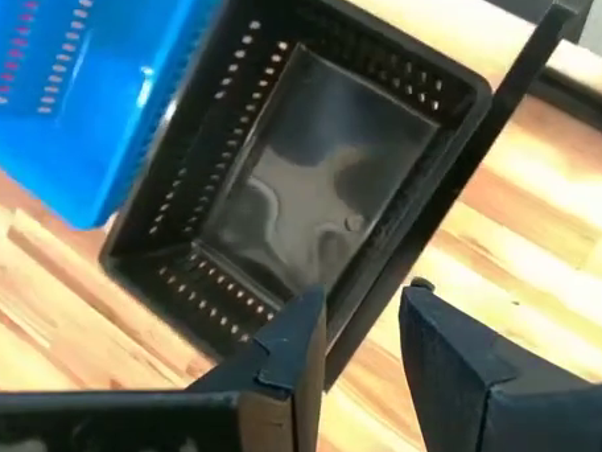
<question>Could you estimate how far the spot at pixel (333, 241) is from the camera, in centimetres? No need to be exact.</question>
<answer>Roughly 23 cm.</answer>
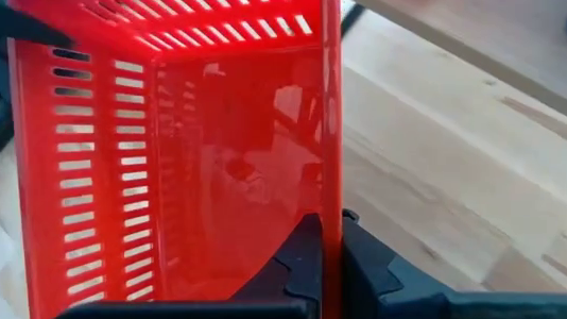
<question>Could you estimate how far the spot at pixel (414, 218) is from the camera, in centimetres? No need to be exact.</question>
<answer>Roughly 28 cm.</answer>
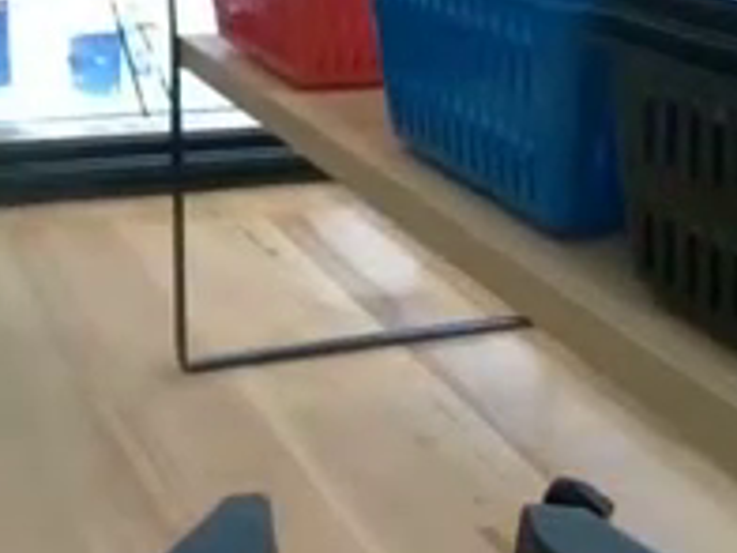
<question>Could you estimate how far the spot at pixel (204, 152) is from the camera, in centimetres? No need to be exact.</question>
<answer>Roughly 82 cm.</answer>
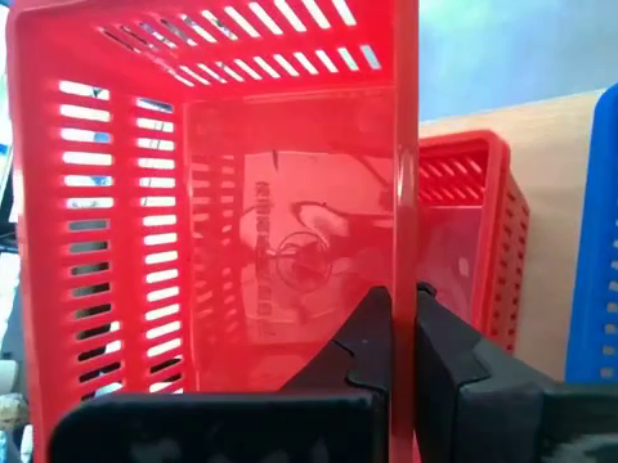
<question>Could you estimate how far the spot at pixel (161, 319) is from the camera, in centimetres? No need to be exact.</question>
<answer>Roughly 19 cm.</answer>
